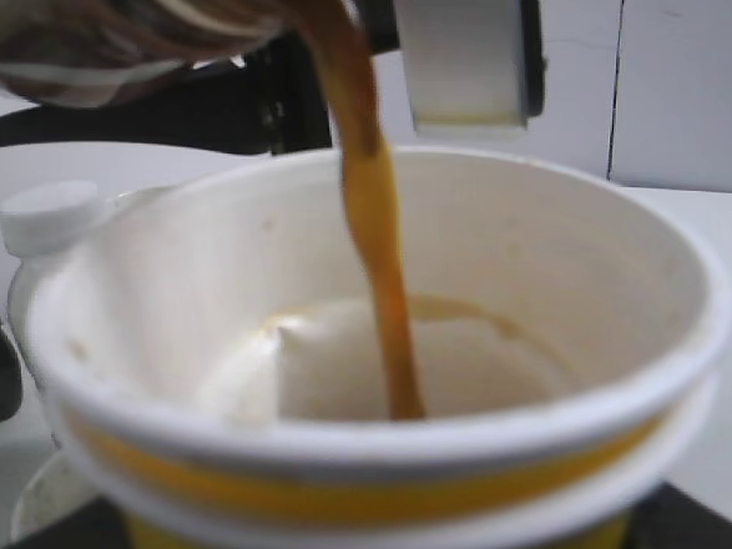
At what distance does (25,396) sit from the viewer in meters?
0.371

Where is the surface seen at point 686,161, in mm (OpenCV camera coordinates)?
(308, -109, 586)

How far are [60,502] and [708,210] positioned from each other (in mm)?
524

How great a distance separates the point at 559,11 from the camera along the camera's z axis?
0.587m

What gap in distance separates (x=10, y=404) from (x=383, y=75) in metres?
0.457

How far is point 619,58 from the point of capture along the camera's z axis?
0.581 metres

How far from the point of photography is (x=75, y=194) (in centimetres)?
25.9

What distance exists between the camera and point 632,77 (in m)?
0.581

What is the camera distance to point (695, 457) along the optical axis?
280mm

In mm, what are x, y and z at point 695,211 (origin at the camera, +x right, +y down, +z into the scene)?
(283, -54, 525)

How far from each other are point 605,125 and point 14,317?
548mm

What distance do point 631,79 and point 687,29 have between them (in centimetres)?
6.1

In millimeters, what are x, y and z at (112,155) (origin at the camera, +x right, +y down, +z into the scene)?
(-223, -105, 544)

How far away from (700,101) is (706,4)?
84 millimetres

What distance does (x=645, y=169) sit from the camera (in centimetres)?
60.8

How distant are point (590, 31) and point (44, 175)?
50.5 centimetres

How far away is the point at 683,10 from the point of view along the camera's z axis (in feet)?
1.769

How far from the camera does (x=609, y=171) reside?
0.625 m
